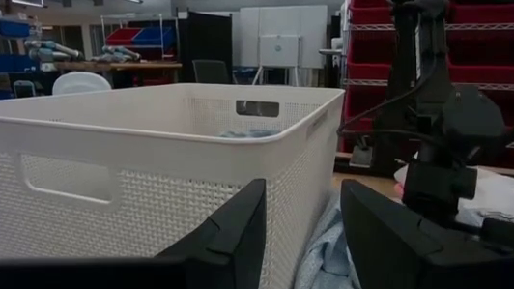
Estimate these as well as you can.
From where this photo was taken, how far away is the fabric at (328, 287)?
Around 28.3 centimetres.

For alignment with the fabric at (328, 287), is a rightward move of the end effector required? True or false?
True.

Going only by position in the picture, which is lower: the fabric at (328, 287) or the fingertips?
The fabric at (328, 287).

